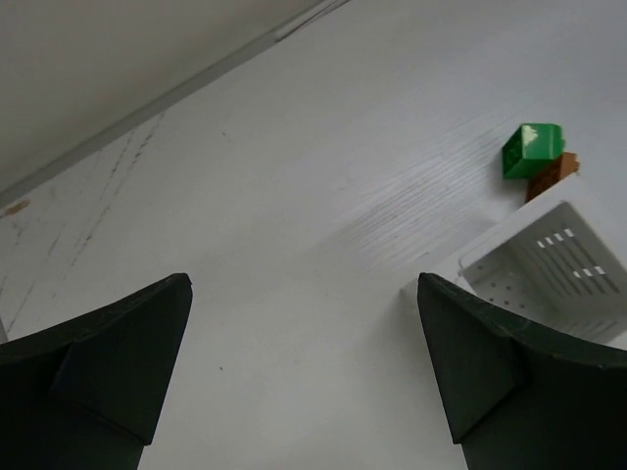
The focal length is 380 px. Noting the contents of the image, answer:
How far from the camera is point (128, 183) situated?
0.399 m

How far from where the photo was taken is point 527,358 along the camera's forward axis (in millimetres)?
73

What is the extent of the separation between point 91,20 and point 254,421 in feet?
1.197

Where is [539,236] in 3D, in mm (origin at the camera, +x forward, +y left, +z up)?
(259, -152, 3)

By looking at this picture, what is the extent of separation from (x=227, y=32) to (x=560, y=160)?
33.4 centimetres

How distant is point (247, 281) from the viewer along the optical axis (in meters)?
0.362

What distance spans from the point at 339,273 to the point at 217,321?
0.404 feet

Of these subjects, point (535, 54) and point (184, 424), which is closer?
point (184, 424)

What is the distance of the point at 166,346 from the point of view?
5.05 inches

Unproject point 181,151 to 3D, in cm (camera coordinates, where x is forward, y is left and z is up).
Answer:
(39.9, 14.0, 9.3)

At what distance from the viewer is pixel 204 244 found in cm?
37.5

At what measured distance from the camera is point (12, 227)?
0.407 meters

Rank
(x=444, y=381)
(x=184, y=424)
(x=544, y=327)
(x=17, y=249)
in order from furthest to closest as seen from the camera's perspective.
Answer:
(x=17, y=249) → (x=184, y=424) → (x=444, y=381) → (x=544, y=327)

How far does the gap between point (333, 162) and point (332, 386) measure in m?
0.208

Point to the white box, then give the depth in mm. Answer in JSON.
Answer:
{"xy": [549, 265], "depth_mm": 266}

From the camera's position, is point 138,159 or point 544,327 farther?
point 138,159

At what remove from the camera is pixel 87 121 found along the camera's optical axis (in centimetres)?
39.7

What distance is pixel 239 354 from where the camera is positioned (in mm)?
350
